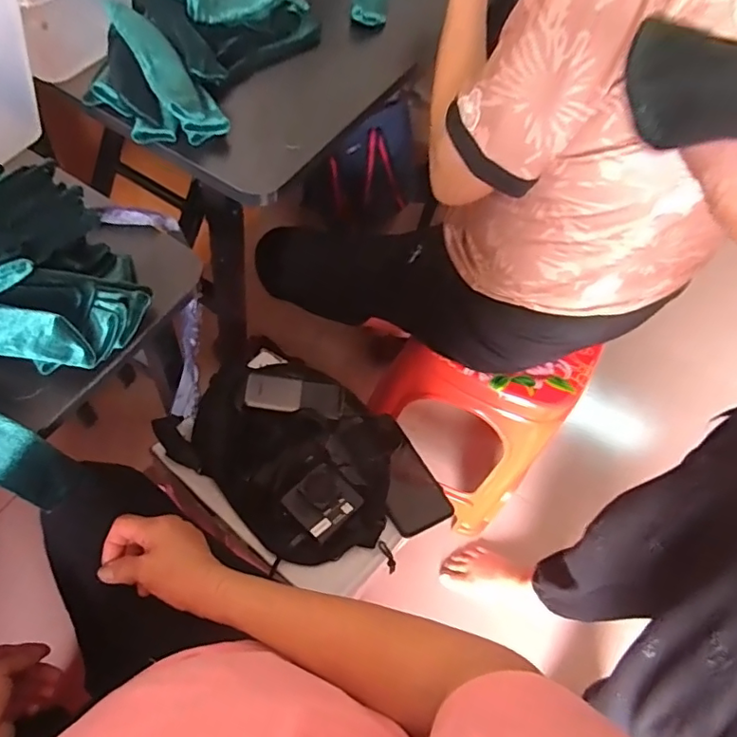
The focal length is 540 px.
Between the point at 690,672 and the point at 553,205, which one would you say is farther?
the point at 553,205

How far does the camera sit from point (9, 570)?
0.944 meters

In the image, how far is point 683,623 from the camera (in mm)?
490

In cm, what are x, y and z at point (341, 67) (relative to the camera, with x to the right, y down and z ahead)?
(-4.0, -33.1, 67.7)

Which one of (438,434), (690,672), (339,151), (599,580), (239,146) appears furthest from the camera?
(339,151)

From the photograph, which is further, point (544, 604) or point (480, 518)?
point (480, 518)

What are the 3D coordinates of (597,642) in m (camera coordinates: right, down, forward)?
(0.423, 0.527, 1.036)

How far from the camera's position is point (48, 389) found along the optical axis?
15.40 inches

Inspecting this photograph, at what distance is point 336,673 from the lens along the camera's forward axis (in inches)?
14.45

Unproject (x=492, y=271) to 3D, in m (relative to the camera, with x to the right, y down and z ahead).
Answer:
(0.140, -0.106, 0.711)

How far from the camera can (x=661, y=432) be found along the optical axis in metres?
1.270

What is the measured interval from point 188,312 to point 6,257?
8.22 inches

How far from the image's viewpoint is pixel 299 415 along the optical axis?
663 mm

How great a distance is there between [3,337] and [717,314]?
1254 mm

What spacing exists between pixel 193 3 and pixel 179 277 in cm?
30.4

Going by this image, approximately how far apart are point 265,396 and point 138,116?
1.088ft

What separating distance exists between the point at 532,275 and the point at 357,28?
366 millimetres

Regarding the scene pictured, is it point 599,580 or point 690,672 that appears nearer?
point 690,672

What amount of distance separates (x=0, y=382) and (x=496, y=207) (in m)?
0.558

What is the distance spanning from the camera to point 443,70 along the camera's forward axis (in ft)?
2.159

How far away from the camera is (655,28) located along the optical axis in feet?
0.644

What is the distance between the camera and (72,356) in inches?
14.86

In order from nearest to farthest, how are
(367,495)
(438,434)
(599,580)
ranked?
(367,495) → (599,580) → (438,434)
